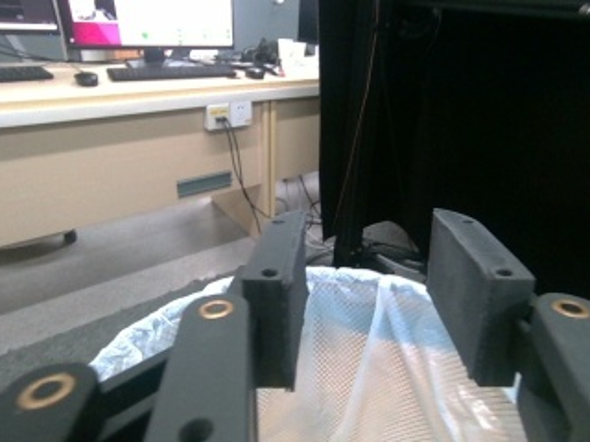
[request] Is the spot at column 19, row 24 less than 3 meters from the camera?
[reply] Yes.
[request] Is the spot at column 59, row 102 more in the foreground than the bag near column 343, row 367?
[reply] No.
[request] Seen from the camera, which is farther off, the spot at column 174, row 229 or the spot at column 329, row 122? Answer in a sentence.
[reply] As for the spot at column 174, row 229 and the spot at column 329, row 122, the farther away is the spot at column 174, row 229.
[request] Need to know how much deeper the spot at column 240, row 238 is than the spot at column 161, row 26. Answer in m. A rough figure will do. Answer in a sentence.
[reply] Seen from the camera, the spot at column 240, row 238 lies further off than the spot at column 161, row 26 by about 0.4 meters.
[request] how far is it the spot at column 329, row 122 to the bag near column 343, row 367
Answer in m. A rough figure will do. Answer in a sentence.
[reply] The spot at column 329, row 122 and the bag near column 343, row 367 are 1.2 meters apart.
